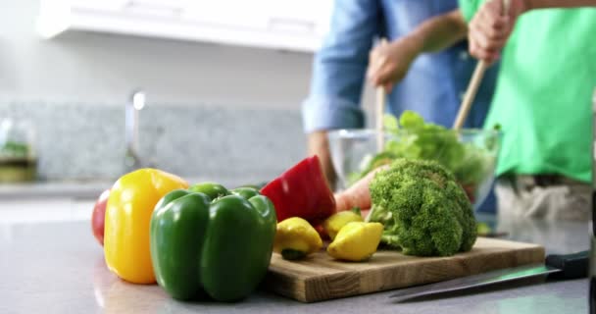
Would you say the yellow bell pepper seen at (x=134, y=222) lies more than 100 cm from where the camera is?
No
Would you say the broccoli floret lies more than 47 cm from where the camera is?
Yes
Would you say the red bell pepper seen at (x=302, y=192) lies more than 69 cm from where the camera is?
Yes
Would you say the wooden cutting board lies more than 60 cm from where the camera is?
Yes
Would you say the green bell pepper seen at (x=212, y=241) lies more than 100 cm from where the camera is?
No
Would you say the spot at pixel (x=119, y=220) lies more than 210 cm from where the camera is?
No
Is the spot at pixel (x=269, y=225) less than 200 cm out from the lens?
Yes
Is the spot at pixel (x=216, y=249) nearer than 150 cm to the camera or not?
Yes
